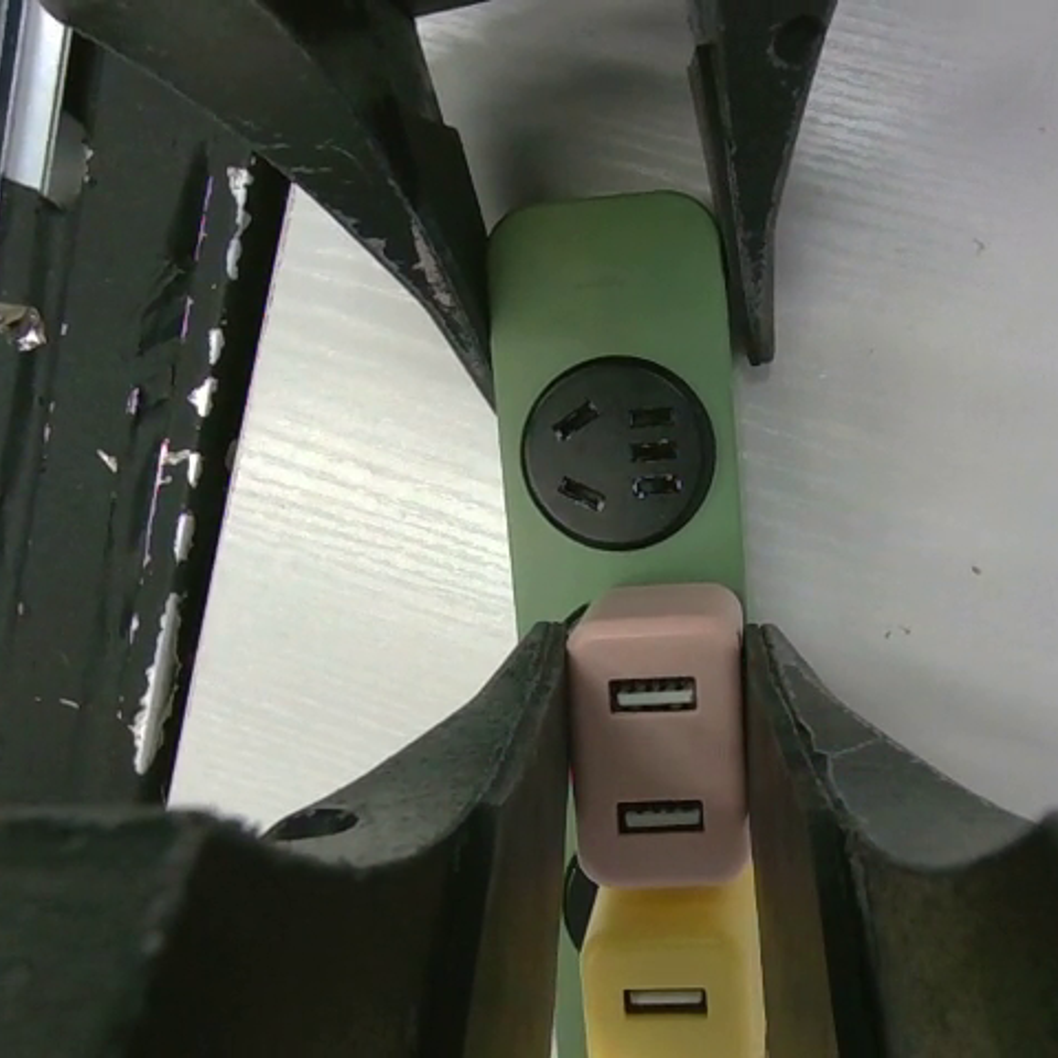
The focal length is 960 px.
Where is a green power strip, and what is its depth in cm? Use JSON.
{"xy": [605, 263], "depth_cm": 17.8}
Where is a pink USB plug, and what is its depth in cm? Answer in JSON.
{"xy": [655, 640], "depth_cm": 13.4}
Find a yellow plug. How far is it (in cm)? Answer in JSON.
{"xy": [668, 946], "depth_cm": 14.5}
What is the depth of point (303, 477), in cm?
22.3
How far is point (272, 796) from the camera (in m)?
0.23
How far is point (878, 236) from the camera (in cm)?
20.6
